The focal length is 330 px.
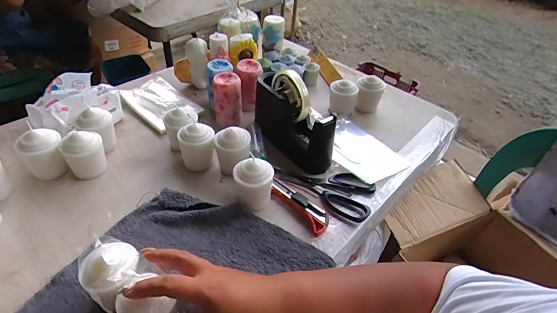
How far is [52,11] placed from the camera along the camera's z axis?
4.433 feet

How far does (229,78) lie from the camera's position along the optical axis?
0.602 metres

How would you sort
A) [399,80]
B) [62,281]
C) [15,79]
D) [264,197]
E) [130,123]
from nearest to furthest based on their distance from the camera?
[62,281]
[264,197]
[130,123]
[15,79]
[399,80]

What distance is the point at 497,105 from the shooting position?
2.226 m

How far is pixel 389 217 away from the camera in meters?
0.624

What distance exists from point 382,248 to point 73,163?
52.3 cm

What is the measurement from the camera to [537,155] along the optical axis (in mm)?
659

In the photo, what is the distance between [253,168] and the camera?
0.461m

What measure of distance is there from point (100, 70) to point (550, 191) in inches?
62.68

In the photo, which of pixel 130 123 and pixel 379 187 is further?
pixel 130 123

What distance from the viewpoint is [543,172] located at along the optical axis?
0.664 m

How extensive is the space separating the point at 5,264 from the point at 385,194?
0.532 meters

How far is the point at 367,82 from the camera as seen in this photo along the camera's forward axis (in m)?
0.675

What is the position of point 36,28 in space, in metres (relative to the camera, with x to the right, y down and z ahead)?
(-0.860, -0.456, 1.174)

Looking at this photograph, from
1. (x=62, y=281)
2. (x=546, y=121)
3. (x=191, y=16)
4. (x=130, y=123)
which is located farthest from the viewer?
(x=546, y=121)

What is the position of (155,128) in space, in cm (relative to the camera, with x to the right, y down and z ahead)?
(-23.0, -5.3, 61.8)

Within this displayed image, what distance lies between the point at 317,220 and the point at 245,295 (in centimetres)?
17.6

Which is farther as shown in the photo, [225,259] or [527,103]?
[527,103]

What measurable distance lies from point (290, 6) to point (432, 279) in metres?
2.488

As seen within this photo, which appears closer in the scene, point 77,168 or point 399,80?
point 77,168

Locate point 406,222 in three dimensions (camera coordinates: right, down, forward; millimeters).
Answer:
(241, 125, 624)

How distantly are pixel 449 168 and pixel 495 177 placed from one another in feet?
0.379

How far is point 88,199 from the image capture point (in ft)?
1.621
